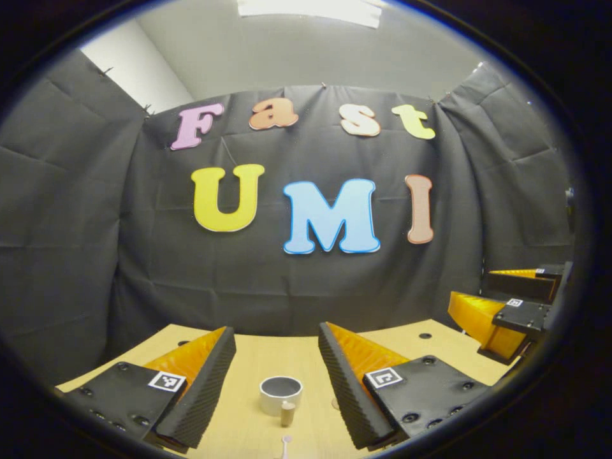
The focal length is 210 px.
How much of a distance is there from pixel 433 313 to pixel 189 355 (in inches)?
36.29

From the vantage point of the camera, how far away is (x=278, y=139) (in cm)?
70.4

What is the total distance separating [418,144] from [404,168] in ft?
0.64

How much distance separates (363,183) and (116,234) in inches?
42.11

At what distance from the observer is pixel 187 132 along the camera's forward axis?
69.4 centimetres

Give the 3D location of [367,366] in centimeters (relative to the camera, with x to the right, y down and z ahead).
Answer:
(3.5, 7.7, 7.8)

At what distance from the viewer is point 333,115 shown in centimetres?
72.2

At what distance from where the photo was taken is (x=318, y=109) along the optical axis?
0.72m

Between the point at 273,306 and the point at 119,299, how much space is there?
0.73 metres

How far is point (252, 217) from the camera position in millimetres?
678

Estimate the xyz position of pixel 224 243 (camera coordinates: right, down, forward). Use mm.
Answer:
(-277, 53, 657)

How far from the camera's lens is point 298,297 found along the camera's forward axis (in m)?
0.64

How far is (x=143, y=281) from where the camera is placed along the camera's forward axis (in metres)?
0.61

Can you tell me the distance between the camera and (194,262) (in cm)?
64.2

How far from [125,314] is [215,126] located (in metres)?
1.07

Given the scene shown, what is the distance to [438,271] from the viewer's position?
694 millimetres

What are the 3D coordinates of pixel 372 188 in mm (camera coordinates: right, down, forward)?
(241, -164, 689)

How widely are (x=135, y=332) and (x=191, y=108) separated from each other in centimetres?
127.0
